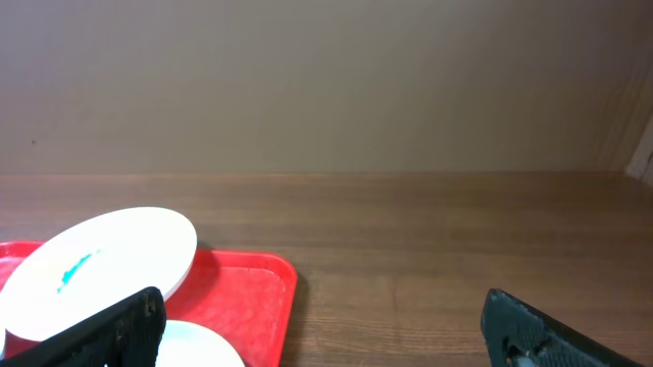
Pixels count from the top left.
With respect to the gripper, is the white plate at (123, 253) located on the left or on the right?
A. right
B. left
B
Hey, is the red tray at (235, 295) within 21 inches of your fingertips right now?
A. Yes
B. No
A
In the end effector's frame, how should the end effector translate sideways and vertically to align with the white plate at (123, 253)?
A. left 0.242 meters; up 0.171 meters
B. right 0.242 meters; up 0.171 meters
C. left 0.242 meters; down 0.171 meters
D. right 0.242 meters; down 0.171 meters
C
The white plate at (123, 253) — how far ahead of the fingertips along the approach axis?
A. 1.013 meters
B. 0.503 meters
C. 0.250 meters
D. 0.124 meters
C
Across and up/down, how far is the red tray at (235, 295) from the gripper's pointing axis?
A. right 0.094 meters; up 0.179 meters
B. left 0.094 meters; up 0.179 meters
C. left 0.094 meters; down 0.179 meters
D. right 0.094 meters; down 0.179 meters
C
